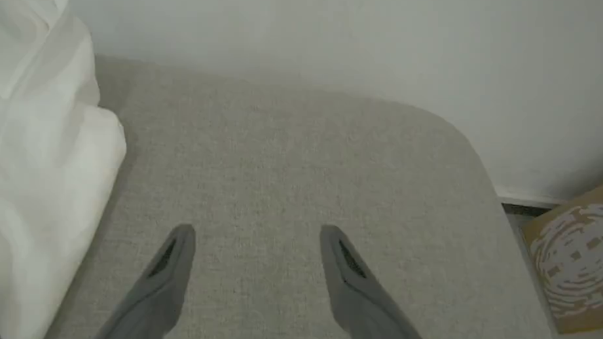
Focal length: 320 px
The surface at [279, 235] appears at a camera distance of 21.7 cm.
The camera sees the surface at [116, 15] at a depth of 37.1 cm.
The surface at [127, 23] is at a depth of 38.0 cm.
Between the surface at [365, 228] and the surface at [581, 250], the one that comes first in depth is the surface at [365, 228].
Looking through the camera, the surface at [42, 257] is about 14.7 cm away.
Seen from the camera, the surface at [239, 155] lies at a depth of 25.0 cm.
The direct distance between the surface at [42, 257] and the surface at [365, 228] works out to 20.5 cm.
